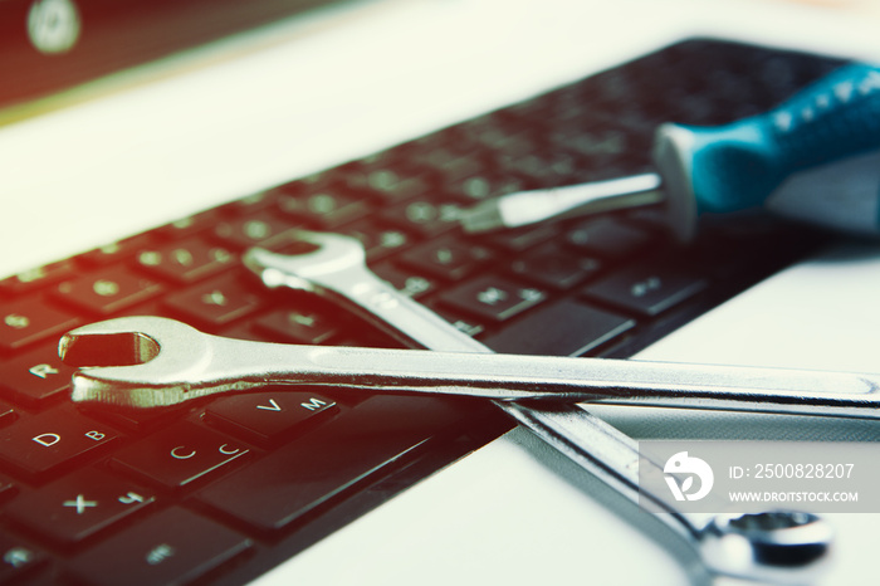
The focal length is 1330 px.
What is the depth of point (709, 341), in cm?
25.3
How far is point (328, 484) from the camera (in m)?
0.209
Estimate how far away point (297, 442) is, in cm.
21.9
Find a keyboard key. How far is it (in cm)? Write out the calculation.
Location: (328, 459)
Edges: (215, 507), (464, 411)
Span in the image = √((464 − 215)² + (507 − 411)²) = 267 px
Physical span ≈ 4.3 cm
Depth = focal length × physical span ÷ span in the image = 1330 × 4.3 ÷ 267 = 21.4 cm
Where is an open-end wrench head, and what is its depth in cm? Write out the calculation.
Location: (135, 361)
Edges: (66, 362), (210, 359)
Span in the image = √((210 − 66)² + (362 − 359)²) = 144 px
Physical span ≈ 2.4 cm
Depth = focal length × physical span ÷ span in the image = 1330 × 2.4 ÷ 144 = 22.2 cm
